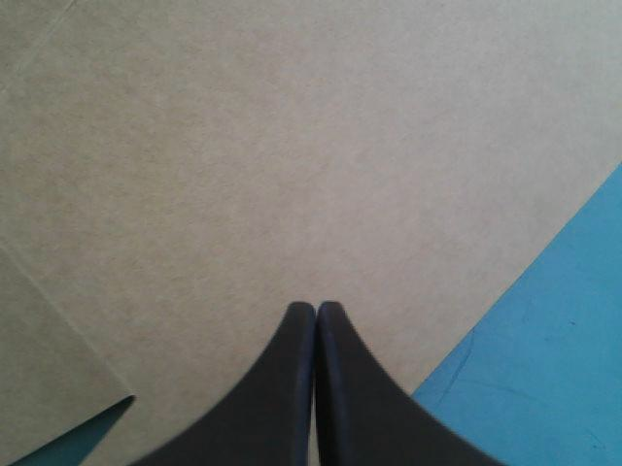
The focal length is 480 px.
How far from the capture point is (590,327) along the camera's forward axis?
0.906 feet

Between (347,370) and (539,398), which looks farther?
(539,398)

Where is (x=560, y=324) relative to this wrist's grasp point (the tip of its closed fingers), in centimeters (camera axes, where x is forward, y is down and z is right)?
(15.5, 3.3, 14.2)

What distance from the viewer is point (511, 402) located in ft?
0.862

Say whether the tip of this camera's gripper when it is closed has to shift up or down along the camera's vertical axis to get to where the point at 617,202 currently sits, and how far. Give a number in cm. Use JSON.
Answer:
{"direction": "up", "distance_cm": 3.7}

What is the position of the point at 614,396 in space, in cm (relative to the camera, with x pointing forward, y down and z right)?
(26.3, 10.2, 16.6)

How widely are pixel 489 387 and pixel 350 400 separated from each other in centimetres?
22.0

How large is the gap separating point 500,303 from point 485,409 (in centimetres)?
5.9

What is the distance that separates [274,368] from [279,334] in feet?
0.045

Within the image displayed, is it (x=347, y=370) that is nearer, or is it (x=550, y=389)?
(x=347, y=370)

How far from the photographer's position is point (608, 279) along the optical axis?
28.6cm

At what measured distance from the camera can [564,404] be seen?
0.262 m

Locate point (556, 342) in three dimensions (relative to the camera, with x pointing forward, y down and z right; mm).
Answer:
(274, 74, 139)

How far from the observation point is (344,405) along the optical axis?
7.5 centimetres

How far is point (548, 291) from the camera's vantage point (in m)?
0.283

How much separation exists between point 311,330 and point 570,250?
24.7 centimetres

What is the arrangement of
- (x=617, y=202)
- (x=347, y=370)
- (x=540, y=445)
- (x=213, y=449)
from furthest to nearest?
1. (x=617, y=202)
2. (x=540, y=445)
3. (x=347, y=370)
4. (x=213, y=449)

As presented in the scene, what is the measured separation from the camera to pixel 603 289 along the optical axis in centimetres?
28.4

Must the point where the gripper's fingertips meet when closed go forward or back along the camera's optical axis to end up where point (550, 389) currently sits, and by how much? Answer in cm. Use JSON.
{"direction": "forward", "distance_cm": 14.3}

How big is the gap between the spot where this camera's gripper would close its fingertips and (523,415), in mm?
195

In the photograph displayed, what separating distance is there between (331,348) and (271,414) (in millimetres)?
25

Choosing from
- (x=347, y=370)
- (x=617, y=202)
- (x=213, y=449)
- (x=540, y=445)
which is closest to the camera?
(x=213, y=449)

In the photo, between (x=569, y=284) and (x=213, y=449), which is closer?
(x=213, y=449)

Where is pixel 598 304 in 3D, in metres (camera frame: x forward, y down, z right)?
(0.281, 0.054, 0.167)

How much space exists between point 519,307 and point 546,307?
0.051 feet

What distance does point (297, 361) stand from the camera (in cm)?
8.9

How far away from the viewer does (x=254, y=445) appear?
0.063 metres
